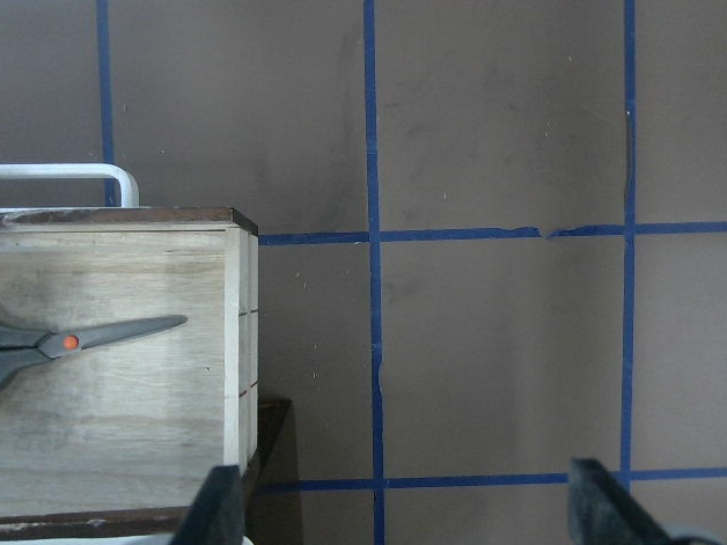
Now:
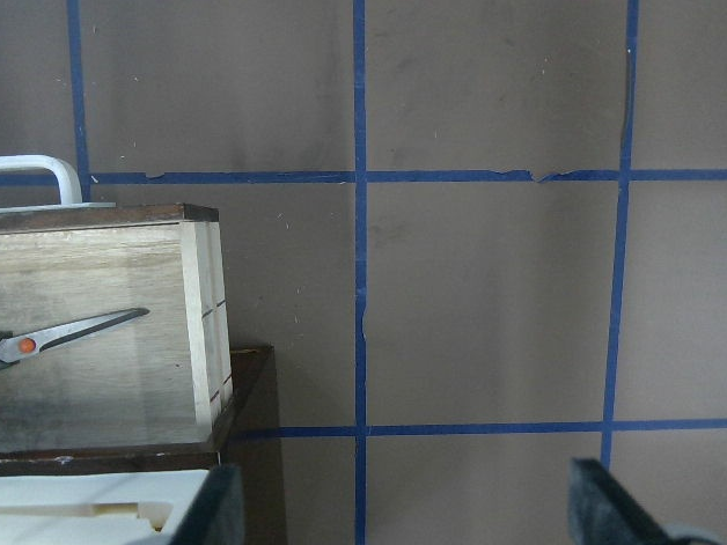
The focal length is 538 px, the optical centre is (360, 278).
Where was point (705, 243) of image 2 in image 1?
[713, 293]
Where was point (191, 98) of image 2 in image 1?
[214, 167]
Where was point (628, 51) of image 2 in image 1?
[627, 113]
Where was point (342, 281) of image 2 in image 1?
[358, 336]
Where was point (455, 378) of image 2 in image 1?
[471, 430]
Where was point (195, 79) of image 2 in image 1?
[217, 149]
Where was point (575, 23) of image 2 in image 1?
[575, 89]
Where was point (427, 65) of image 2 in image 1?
[435, 131]
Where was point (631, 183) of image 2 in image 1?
[636, 236]
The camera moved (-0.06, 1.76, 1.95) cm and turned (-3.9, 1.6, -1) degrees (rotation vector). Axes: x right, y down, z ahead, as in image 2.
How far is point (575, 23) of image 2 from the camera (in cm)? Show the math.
Same point in image 1: (575, 89)
Lens distortion: small
Corrected for the turn = (575, 89) rotated by (3.9, -1.6, 1) degrees = (567, 53)
Disparity in y = 53 - 23 = 30 px
Pixels from centre = 53 - 278 = -225 px
Depth = (focal length × move down - pixels from centre × move ahead) / disparity = (538 × 1.76 - (-225) × 1.95) / 30 = (946.88 - (-438.75)) / 30 = 1385.63 / 30 = 46.2 cm
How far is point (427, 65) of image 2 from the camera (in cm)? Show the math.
Same point in image 1: (435, 131)
Lens distortion: small
Corrected for the turn = (435, 131) rotated by (3.9, -1.6, 1) degrees = (424, 93)
Disparity in y = 93 - 65 = 28 px
Pixels from centre = 93 - 278 = -185 px
Depth = (focal length × move down - pixels from centre × move ahead) / disparity = (538 × 1.76 - (-185) × 1.95) / 28 = (946.88 - (-360.75)) / 28 = 1307.63 / 28 = 46.7 cm
